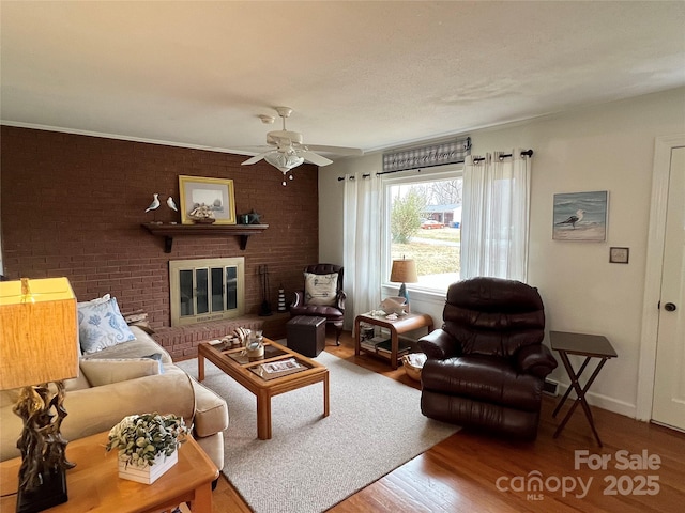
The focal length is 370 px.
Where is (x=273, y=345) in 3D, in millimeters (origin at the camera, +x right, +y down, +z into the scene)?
(-645, 836, 3473)

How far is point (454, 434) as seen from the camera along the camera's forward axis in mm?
2670

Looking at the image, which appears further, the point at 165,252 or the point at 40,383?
the point at 165,252

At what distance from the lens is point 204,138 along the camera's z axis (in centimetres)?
415

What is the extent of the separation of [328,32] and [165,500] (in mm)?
2102

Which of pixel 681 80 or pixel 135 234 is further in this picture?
pixel 135 234

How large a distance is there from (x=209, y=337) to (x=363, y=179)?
278cm

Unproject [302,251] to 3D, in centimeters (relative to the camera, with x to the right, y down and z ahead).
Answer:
(-61, -7, 569)

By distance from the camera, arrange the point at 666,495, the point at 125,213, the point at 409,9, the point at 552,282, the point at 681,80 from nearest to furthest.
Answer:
the point at 409,9
the point at 666,495
the point at 681,80
the point at 552,282
the point at 125,213

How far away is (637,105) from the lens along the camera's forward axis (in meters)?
2.79

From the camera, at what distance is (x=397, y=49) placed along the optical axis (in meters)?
2.02

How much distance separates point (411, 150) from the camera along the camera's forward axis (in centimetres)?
437

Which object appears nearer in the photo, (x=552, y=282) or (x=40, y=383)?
(x=40, y=383)

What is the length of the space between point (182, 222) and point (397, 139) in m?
2.73

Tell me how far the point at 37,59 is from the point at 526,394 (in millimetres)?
3605

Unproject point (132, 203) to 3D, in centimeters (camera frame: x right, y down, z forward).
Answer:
(-238, -60, 421)

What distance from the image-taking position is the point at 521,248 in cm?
343

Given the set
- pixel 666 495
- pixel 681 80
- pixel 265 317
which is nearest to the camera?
pixel 666 495

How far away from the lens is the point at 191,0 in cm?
156

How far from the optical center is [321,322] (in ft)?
14.5

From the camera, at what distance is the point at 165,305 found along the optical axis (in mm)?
4469

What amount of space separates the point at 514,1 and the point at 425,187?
3.02 metres

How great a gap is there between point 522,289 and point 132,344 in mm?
3477
